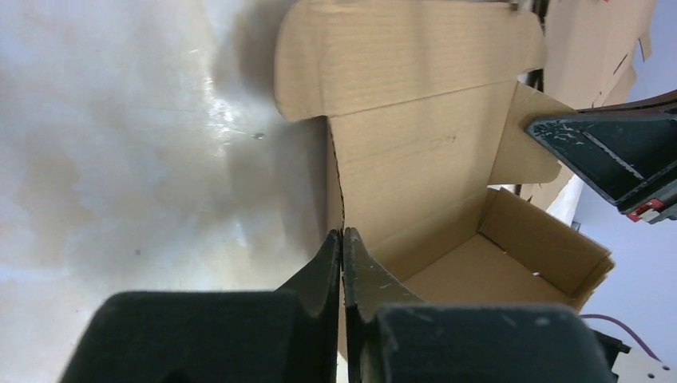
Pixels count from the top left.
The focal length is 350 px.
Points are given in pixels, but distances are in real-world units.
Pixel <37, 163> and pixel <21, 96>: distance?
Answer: roughly 19 mm
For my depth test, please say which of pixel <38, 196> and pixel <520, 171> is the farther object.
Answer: pixel <520, 171>
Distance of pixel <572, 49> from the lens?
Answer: roughly 347 mm
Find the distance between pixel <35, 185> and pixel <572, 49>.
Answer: roughly 431 mm
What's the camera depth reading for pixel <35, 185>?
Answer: roughly 102 mm
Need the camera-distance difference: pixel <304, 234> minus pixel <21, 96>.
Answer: roughly 92 mm
